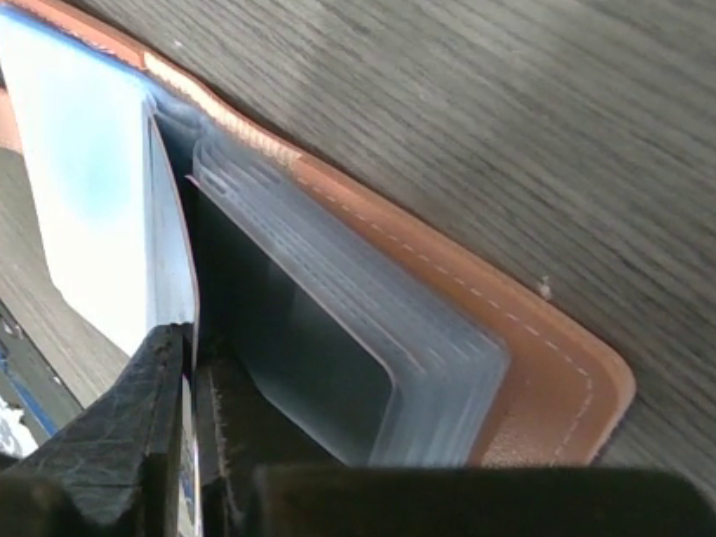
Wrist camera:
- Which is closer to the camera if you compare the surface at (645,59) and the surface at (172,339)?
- the surface at (645,59)
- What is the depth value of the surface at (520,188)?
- around 10.0 centimeters
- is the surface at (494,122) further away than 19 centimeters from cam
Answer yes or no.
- no
